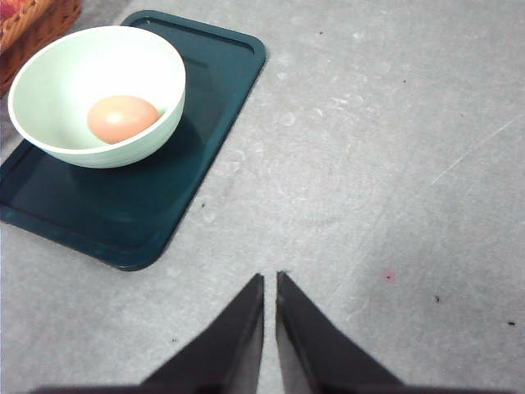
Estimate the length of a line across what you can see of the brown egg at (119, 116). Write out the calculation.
Actual size ≈ 5.3 cm
Edges: (91, 130), (148, 102)
Size in the image = √((148 − 91)² + (130 − 102)²) = 64 px
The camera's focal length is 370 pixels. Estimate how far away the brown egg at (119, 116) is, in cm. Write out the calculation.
Depth = focal length × actual size / size in the image = 370 × 5.3 / 64 = 30.6 cm
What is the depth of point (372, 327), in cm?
26.7
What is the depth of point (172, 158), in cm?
32.8
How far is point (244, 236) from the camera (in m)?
0.299
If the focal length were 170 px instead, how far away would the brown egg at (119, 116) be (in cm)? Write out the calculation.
Depth = focal length × actual size / size in the image = 170 × 5.3 / 64 = 14.1 cm
